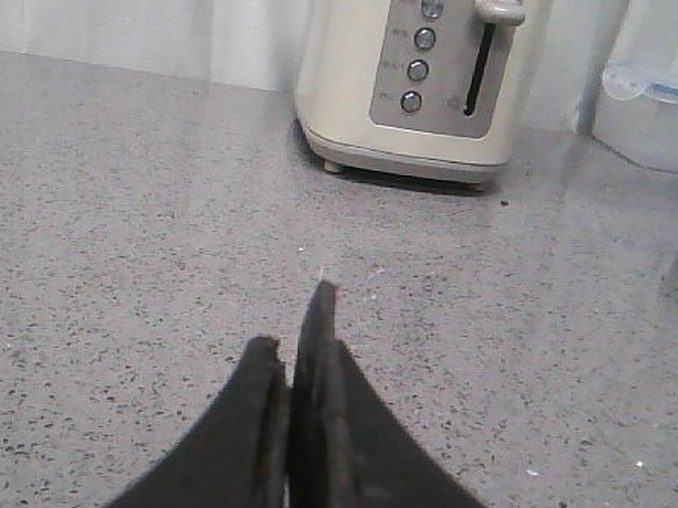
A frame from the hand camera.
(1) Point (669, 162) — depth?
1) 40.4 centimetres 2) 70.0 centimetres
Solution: 2) 70.0 centimetres
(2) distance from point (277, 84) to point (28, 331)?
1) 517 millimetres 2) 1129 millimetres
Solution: 1) 517 millimetres
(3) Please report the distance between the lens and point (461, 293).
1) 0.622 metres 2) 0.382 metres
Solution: 2) 0.382 metres
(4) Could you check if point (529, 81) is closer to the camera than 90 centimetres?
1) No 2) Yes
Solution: 2) Yes
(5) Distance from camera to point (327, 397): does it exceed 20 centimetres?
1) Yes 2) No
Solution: 2) No
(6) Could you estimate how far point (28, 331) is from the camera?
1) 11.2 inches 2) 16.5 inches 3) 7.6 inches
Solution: 1) 11.2 inches
